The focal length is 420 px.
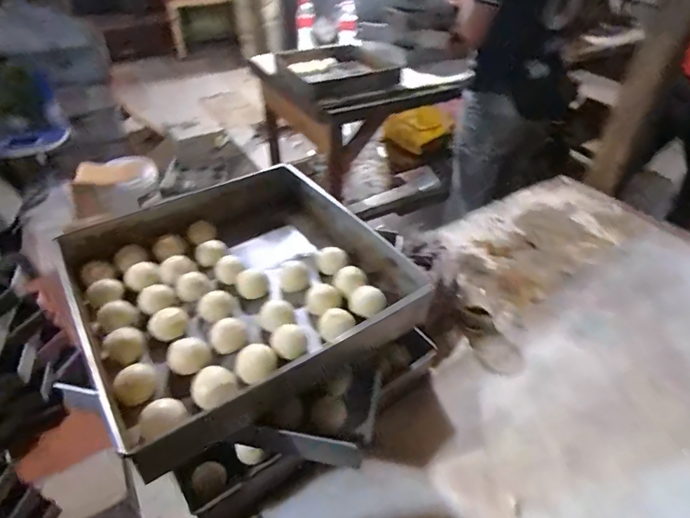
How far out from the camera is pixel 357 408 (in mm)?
583

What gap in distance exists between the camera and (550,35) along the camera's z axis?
60.13 inches

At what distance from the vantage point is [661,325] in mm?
809

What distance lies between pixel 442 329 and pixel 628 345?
348mm

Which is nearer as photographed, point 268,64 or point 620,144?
point 620,144

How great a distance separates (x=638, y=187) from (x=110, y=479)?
2.893m

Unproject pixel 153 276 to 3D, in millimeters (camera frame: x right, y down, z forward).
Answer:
(-309, 29, 685)

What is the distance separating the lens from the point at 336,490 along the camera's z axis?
589 millimetres

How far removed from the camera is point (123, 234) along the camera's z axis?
2.373 ft

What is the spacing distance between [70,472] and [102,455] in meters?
0.107

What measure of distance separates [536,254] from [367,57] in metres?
1.514

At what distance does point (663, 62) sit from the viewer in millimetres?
1066

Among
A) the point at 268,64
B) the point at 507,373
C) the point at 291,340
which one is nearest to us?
the point at 291,340

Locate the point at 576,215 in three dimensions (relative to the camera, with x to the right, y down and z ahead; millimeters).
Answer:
(621, -116, 1143)

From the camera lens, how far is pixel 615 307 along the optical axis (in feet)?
2.832

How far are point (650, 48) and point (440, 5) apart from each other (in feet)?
3.697

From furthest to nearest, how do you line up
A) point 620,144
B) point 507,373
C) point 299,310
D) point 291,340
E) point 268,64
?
1. point 268,64
2. point 620,144
3. point 507,373
4. point 299,310
5. point 291,340

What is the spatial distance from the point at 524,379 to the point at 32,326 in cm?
175.8

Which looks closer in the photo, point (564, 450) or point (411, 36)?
point (564, 450)

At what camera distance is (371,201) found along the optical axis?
233.8cm

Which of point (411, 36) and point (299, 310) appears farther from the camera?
point (411, 36)

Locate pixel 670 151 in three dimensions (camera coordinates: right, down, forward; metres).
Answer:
(1.685, -0.557, 2.202)

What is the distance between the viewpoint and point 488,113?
5.749ft
